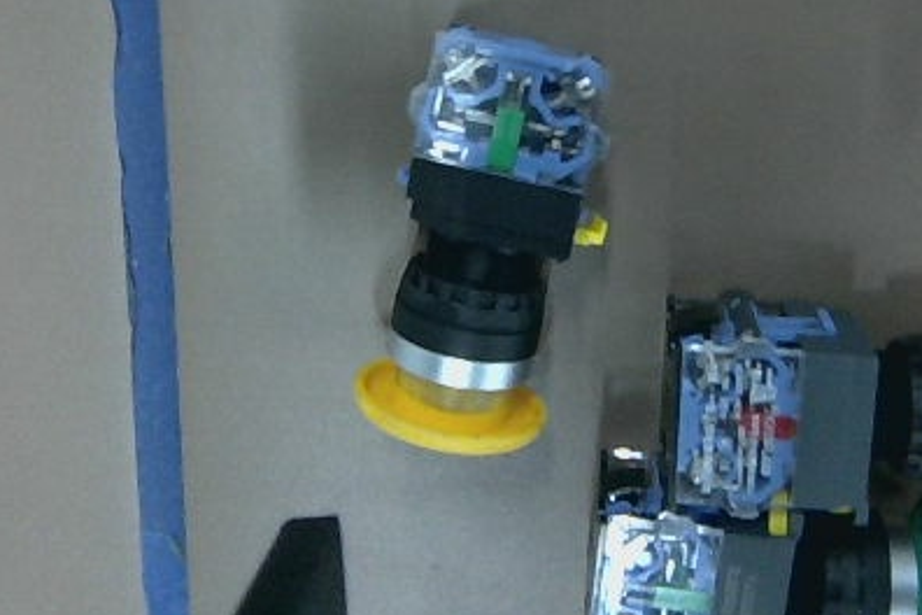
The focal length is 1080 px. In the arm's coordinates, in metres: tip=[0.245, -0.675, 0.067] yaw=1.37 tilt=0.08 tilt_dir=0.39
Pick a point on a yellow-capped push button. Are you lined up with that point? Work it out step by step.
Yellow-capped push button: pixel (492, 252)
Spot straight below the gripper: (622, 345)
Offset right in the picture ≈ -0.027 m
Offset up in the picture ≈ 0.030 m
Picture right, in the arm's axes = (cos(yaw), sin(yaw)) = (cos(1.37), sin(1.37)) = (0.199, 0.980)
Picture up, in the arm's axes = (-sin(yaw), cos(yaw)) = (-0.980, 0.199)
Move = offset right × picture right + offset up × picture up = -0.027 × (0.199, 0.980) + 0.030 × (-0.980, 0.199) = (-0.035, -0.020) m
Target = tip + move = (0.245, -0.675) + (-0.035, -0.020) = (0.210, -0.695) m
Distance to move = √((-0.035)² + (-0.020)²) = 0.040 m
Lined up (within 0.02 m)? 0.040 ≥ 0.02, so no
